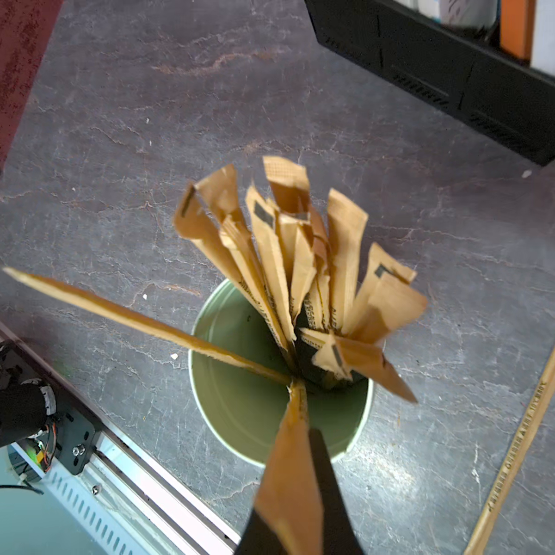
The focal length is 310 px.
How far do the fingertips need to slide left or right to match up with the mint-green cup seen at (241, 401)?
41 mm left
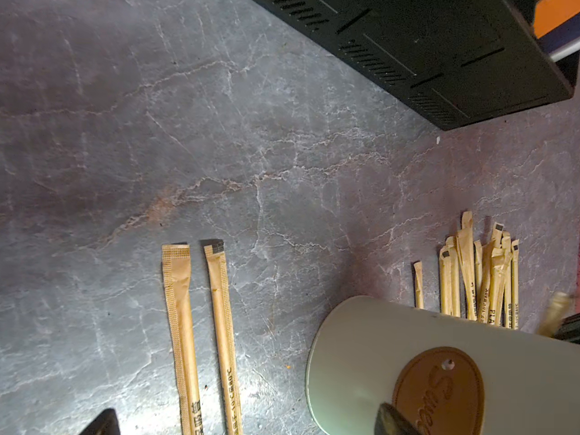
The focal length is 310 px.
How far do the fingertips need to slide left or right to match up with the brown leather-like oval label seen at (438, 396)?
92 mm right
